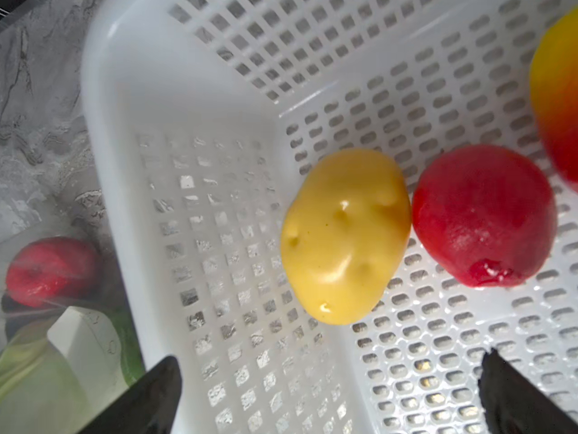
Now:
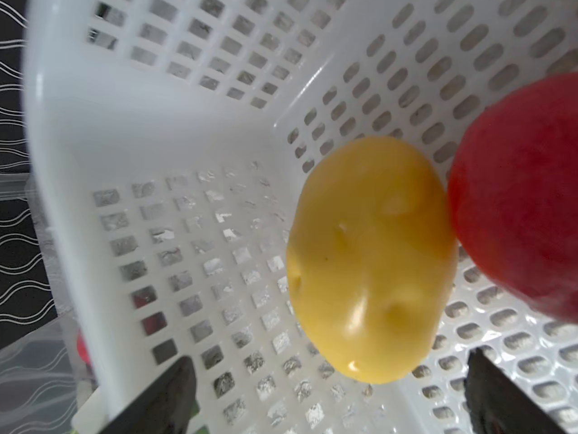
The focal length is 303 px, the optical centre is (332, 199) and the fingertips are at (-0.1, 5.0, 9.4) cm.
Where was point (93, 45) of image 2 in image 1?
[170, 16]
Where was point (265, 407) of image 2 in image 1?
[226, 346]
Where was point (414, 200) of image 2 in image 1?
[393, 197]
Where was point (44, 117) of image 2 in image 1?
[107, 56]
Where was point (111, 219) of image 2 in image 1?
[147, 159]
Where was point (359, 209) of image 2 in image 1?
[357, 195]
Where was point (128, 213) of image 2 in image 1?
[160, 158]
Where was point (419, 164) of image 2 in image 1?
[398, 175]
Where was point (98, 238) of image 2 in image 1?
[139, 172]
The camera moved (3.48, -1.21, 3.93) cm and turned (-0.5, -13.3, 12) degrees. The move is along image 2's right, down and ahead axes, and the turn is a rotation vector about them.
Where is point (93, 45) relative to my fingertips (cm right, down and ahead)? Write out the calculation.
Match in image 1: (170, 16)
Lens distortion: small
Corrected for the turn = (170, 16) rotated by (0.5, 13.3, -12) degrees = (221, 58)
Parallax in x = 221 - 93 = 128 px
Pixels from centre = 221 - 332 = -111 px
Depth = (focal length * move right - pixels from centre * move ahead) / parallax = (303 * 3.48 - (-111) * 3.93) / 128 = (1054.44 - (-436.23)) / 128 = 1490.67 / 128 = 11.6 cm
Right of the camera: about -9.1 cm
Down from the camera: about -5.5 cm
Offset = (right, down, depth) - fingertips = (-9.1, -5.5, 11.6) - (-0.1, 5.0, 9.4) = (-9.0, -10.5, 2.2) cm
Would the fingertips close on that exact spot? no
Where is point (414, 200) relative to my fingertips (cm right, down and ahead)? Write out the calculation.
Match in image 1: (393, 197)
Lens distortion: small
Corrected for the turn = (393, 197) rotated by (0.5, 13.3, -12) degrees = (468, 173)
Parallax in x = 468 - 414 = 54 px
Pixels from centre = 468 - 332 = 136 px
Depth = (focal length * move right - pixels from centre * move ahead) / parallax = (303 * 3.48 - 136 * 3.93) / 54 = (1054.44 - 534.48) / 54 = 519.96 / 54 = 9.6 cm
Right of the camera = (x - centre x) * depth / focal length = (414 - 332) * 9.6 / 303 = 2.6 cm
Down from the camera = (y - centre y) * depth / focal length = (200 - 199) * 9.6 / 303 = 0.0 cm
Offset = (right, down, depth) - fingertips = (2.6, 0.0, 9.6) - (-0.1, 5.0, 9.4) = (2.7, -5.0, 0.2) cm
Would the fingertips close on that exact spot? no
